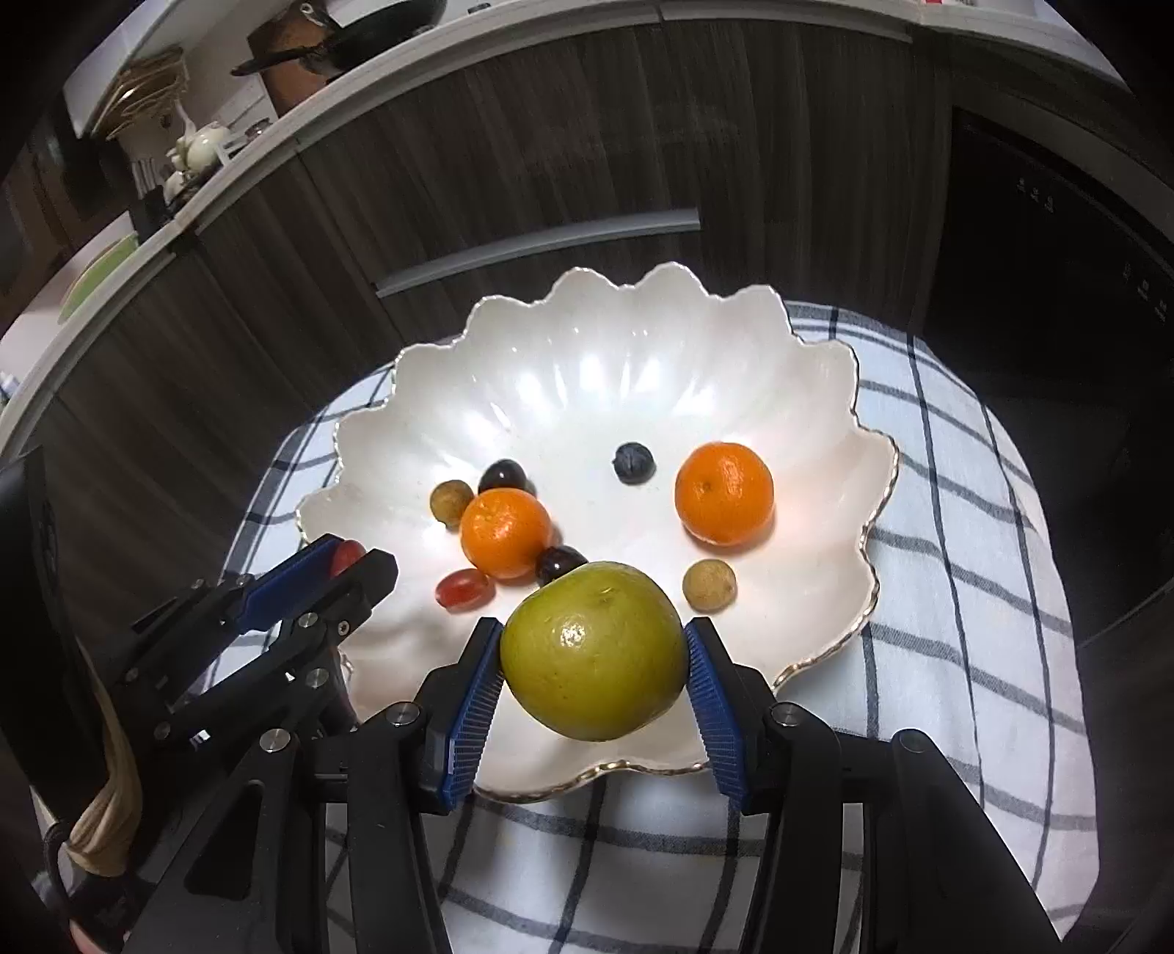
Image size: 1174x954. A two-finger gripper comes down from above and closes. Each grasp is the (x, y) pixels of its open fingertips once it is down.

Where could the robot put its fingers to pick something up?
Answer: [[599, 465], [671, 471]]

